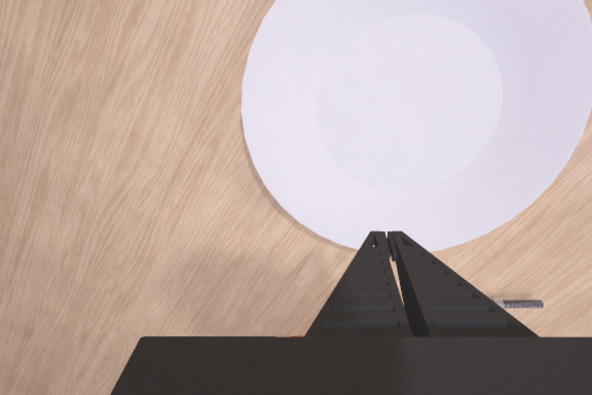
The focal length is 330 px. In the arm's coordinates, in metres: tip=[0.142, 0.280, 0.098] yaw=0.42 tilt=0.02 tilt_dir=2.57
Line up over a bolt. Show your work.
Bolt: pixel (517, 303)
Spot straight below the gripper: (361, 128)
Offset right in the image ≈ 0.167 m
Offset up in the image ≈ -0.185 m
Image right, in the arm's axes = (cos(yaw), sin(yaw)) = (cos(0.42), sin(0.42)) = (0.913, 0.408)
Image up, in the arm's axes = (-sin(yaw), cos(yaw)) = (-0.408, 0.913)
Move = offset right × image right + offset up × image up = 0.167 × (0.913, 0.408) + (-0.185) × (-0.408, 0.913) = (0.228, -0.101) m
New position = tip + move = (0.142, 0.280) + (0.228, -0.101) = (0.370, 0.179) m
Distance to move = √(0.228² + (-0.101)²) = 0.249 m
Already lined up (within 0.02 m)? 0.249 ≥ 0.02, so no
